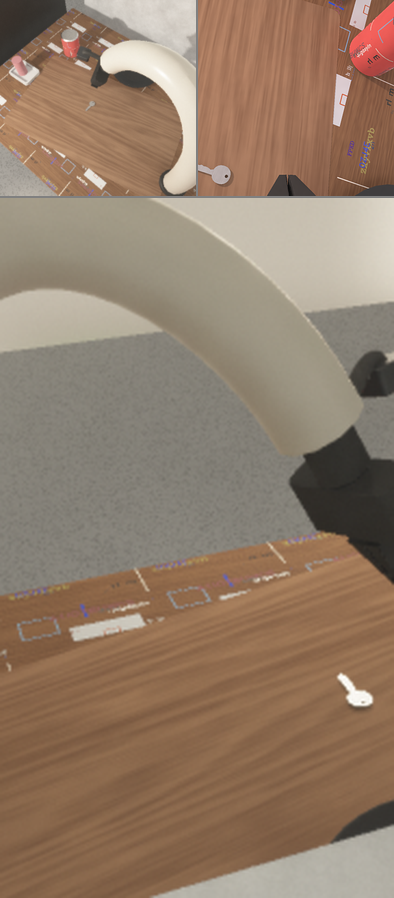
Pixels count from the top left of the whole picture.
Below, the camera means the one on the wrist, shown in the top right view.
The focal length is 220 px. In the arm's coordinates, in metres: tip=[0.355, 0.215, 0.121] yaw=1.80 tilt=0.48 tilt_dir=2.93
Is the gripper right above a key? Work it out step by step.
Key: at (215, 173)
Going straight down, the gripper lands at: (255, 172)
Error right in the image ≈ -0.050 m
Error up in the image ≈ -0.001 m
Image right, in the arm's axes = (cos(yaw), sin(yaw)) = (cos(1.80), sin(1.80)) = (-0.227, 0.974)
Image up, in the arm's axes = (-sin(yaw), cos(yaw)) = (-0.974, -0.227)
Move = error right × image right + error up × image up = -0.050 × (-0.227, 0.974) + (-0.001) × (-0.974, -0.227) = (0.012, -0.048) m
Goal = tip + move = (0.355, 0.215) + (0.012, -0.048) = (0.367, 0.167) m
Length of the move = √(0.012² + (-0.048)²) = 0.049 m
Lined up (within 0.02 m)? 0.049 ≥ 0.02, so no
